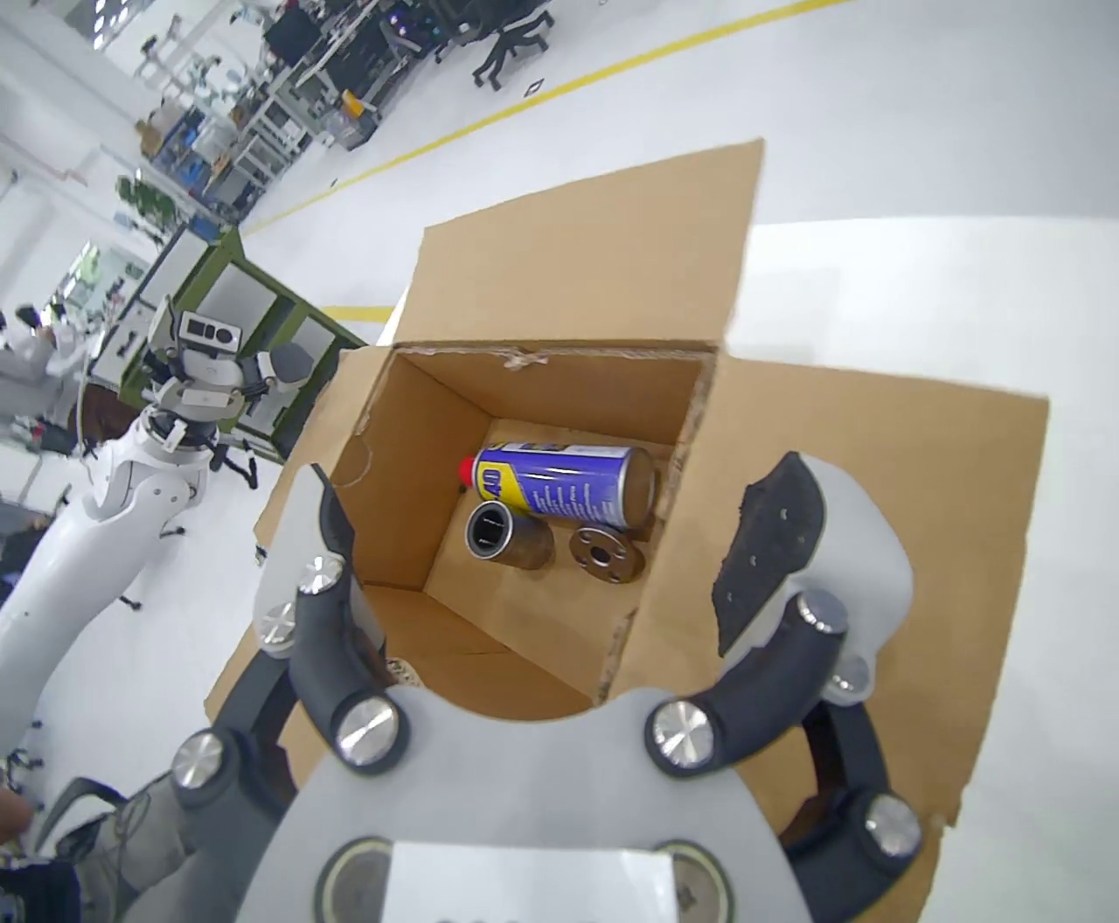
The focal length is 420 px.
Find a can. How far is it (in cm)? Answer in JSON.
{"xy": [559, 483], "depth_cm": 34.3}
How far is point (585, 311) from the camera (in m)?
0.259
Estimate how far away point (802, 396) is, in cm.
17.6
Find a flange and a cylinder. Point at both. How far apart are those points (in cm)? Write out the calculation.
Flange: at (606, 556), depth ≈ 34.6 cm
Cylinder: at (509, 536), depth ≈ 34.6 cm
Difference in the image plane ≈ 8.2 cm
Depth difference = 34.6 − 34.6 = 0.0 cm
Straight-line distance = √(difference in the image plane² + depth difference²) = √(8.2² + 0.0²) = 8.2 cm
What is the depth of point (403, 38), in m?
3.409
